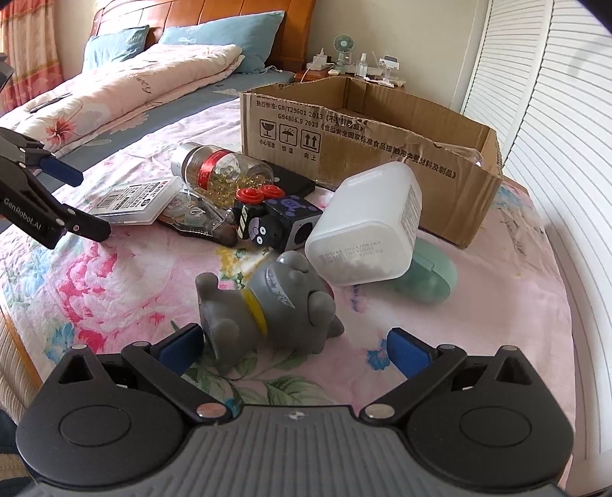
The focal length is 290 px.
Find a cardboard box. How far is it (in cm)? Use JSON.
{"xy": [328, 130], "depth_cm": 22.4}
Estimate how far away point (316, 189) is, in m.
0.262
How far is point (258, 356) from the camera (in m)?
0.147
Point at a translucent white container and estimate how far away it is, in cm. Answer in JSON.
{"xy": [362, 239], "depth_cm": 15.3}
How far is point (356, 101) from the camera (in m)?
0.413
